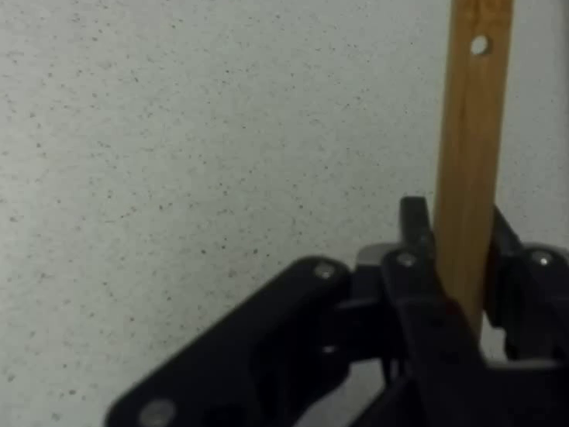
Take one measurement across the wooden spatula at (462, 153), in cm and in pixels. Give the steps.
Actual size ≈ 1.4 cm
Opposite edges: (439, 151), (498, 156)
Size in pixels = sqrt((498 - 439)^2 + (156 - 151)^2) = 59 px
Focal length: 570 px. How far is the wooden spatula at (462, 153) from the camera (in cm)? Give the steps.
Depth = focal length * actual size / size in pixels = 570 * 1.4 / 59 = 13.5 cm
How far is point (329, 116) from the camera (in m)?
0.351
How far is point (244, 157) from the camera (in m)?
0.307
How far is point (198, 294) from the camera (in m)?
0.266
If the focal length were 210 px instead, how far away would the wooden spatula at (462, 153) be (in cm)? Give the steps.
Depth = focal length * actual size / size in pixels = 210 * 1.4 / 59 = 5.0 cm
